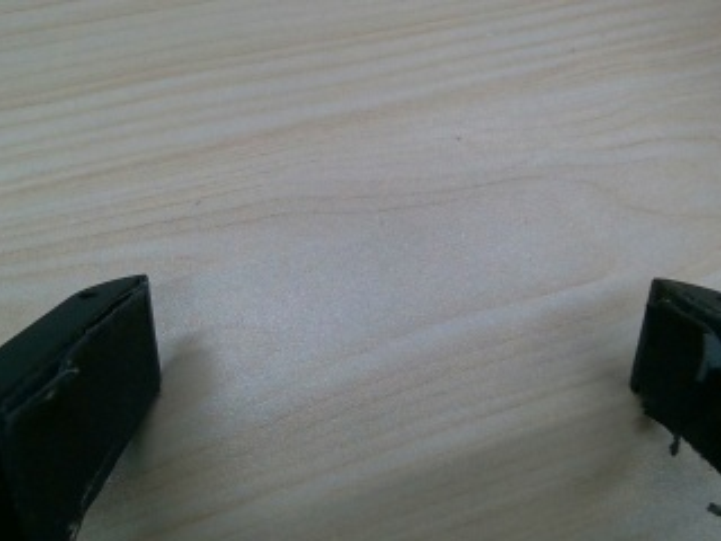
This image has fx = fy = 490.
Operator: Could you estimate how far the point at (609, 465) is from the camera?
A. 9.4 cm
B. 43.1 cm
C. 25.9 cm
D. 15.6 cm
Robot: A. 9.4 cm
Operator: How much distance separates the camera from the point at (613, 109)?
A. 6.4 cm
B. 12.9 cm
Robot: B. 12.9 cm
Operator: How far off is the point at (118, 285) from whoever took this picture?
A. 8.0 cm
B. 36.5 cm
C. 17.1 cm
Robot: A. 8.0 cm
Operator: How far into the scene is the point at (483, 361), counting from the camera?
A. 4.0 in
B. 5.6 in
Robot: A. 4.0 in
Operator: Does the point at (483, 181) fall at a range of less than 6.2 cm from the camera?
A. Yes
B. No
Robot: B. No
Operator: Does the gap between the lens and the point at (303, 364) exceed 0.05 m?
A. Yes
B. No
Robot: A. Yes
